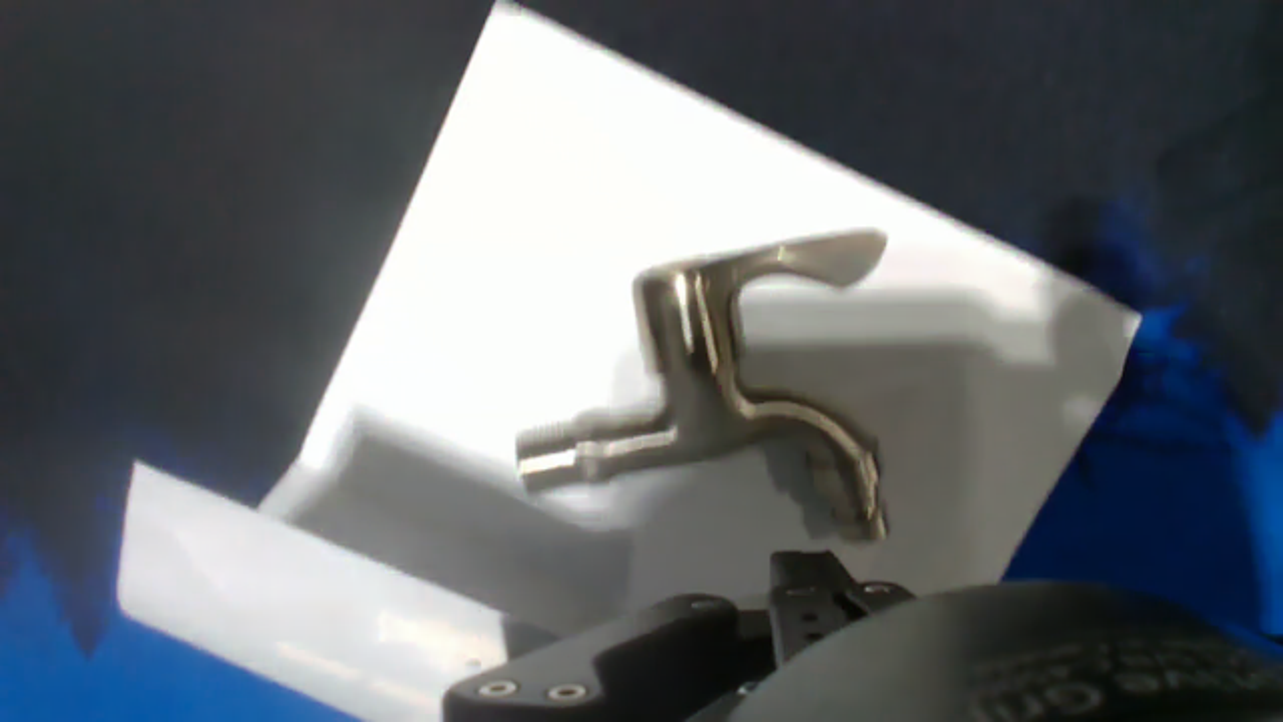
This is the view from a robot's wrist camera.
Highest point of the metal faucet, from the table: 26 mm
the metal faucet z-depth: 243 mm
